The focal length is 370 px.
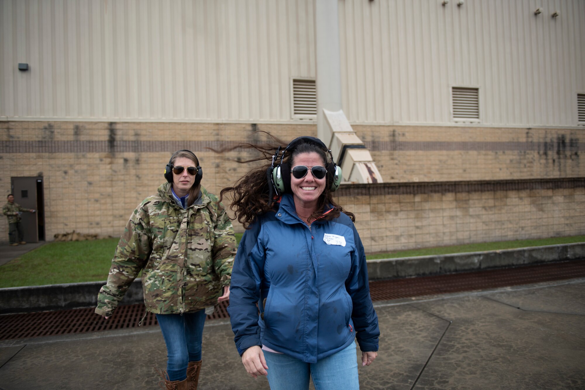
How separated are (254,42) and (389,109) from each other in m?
5.70

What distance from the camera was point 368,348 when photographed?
207cm

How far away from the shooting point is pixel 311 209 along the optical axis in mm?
2109

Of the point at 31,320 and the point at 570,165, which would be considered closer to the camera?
the point at 31,320

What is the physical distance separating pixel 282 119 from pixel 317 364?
38.9 feet

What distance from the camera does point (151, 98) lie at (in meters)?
12.1

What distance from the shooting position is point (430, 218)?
8.94 meters

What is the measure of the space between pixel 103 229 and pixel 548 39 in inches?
772

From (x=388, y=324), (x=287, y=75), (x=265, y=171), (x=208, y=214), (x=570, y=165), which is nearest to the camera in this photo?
(x=265, y=171)

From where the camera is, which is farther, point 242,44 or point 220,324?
point 242,44

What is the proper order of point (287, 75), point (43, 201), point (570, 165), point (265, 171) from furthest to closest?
point (570, 165) → point (287, 75) → point (43, 201) → point (265, 171)

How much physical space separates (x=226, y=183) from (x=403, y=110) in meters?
7.49

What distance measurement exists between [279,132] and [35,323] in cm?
952

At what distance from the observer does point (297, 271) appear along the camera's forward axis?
6.11 ft

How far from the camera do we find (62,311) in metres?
5.43

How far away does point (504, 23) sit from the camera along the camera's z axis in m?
15.7

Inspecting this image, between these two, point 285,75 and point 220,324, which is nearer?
point 220,324

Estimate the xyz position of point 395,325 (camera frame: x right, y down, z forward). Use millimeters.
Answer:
(1304, 1667, 4656)

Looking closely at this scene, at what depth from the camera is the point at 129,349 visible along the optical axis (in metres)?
4.11

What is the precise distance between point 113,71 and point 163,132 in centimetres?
251

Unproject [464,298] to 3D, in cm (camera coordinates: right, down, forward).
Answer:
(265, 159, 564)

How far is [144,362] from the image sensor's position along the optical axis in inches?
149

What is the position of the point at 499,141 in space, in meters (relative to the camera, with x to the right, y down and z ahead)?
(8.72, -2.26, 15.42)
